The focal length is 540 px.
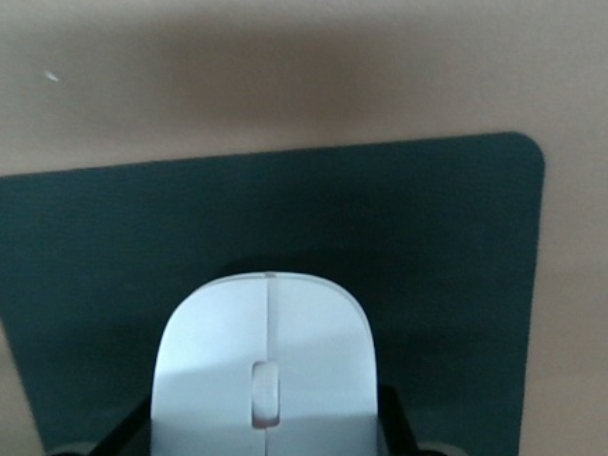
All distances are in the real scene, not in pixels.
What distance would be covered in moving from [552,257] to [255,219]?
91 millimetres

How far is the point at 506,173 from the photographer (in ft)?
0.502

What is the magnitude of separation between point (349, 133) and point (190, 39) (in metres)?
0.048

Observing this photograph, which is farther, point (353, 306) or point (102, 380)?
point (102, 380)

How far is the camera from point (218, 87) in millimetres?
141

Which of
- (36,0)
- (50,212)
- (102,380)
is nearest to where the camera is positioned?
(36,0)

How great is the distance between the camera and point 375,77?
141mm

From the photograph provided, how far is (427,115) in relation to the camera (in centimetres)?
14.6

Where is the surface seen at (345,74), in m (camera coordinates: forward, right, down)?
(0.141, 0.011, -0.040)

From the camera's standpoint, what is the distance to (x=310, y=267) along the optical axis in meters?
0.162

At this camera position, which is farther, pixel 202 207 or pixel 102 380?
pixel 102 380

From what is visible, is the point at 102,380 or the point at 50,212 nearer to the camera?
the point at 50,212

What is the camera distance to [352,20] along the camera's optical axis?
13.5 cm

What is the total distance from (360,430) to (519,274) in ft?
0.226

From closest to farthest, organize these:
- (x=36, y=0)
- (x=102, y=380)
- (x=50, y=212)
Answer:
1. (x=36, y=0)
2. (x=50, y=212)
3. (x=102, y=380)

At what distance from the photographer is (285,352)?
0.143m

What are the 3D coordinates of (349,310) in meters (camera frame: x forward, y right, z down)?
(0.146, 0.012, 0.022)

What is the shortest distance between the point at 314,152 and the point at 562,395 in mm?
123

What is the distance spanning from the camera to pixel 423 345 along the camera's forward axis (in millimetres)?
175

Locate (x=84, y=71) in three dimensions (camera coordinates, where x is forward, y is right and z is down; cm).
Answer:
(13.7, -5.7, -4.0)

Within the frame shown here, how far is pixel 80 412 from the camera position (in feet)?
0.592

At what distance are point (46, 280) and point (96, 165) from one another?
0.041m

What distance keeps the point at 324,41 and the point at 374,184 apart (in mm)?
42
